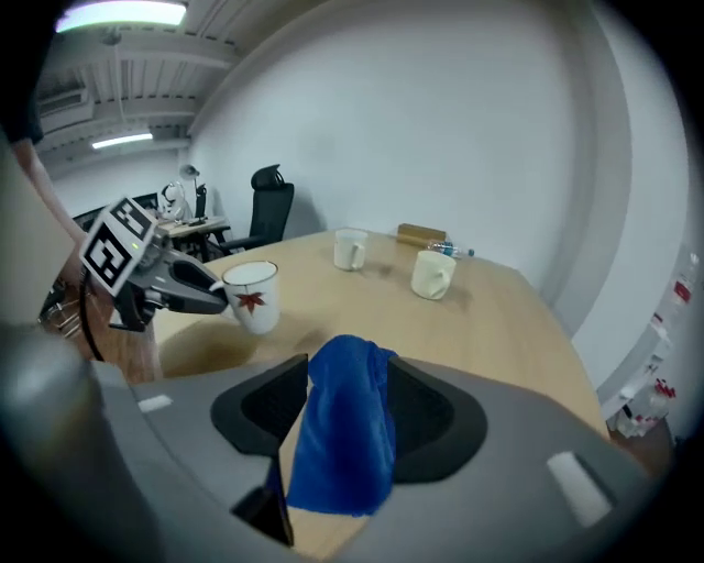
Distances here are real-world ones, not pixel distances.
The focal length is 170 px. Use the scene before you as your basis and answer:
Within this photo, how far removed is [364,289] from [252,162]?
1734mm

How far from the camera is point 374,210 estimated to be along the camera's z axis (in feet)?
2.988

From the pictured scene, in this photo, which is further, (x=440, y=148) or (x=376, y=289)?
(x=440, y=148)

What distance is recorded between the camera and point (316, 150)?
0.921m

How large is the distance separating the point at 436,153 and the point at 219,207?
257.5 centimetres

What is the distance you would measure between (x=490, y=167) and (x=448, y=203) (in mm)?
264

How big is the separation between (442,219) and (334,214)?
25.53 inches

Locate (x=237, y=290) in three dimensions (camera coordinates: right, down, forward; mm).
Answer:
(-141, 14, 178)

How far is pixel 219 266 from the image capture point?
406 millimetres

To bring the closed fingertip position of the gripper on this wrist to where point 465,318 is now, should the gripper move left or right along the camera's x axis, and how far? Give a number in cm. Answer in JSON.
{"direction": "right", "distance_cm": 23.1}

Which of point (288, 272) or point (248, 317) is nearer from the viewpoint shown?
point (248, 317)

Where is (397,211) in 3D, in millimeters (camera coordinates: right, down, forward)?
(242, -369, 851)

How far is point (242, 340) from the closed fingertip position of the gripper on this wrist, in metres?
0.189

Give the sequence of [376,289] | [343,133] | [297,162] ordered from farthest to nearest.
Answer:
[297,162]
[343,133]
[376,289]

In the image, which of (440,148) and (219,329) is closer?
(219,329)

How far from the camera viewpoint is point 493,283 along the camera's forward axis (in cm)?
44.8

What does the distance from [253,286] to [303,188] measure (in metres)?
1.143

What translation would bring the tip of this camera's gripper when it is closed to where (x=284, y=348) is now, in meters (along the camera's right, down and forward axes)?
(-0.087, 0.041, 0.102)

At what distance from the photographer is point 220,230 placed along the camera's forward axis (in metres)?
1.089

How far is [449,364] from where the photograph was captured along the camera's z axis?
0.647 ft

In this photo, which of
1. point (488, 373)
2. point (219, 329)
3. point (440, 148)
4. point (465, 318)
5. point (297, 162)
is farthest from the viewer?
point (297, 162)

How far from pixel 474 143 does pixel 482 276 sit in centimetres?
61.6

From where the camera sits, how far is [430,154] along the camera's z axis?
64.9 centimetres

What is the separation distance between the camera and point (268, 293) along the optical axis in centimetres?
20.4

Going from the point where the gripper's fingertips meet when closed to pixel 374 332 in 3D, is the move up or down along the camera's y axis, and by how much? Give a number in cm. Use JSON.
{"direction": "down", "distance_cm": 3.0}

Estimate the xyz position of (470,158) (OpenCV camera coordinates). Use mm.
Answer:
(534, -551, 565)

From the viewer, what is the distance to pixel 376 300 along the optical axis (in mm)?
331
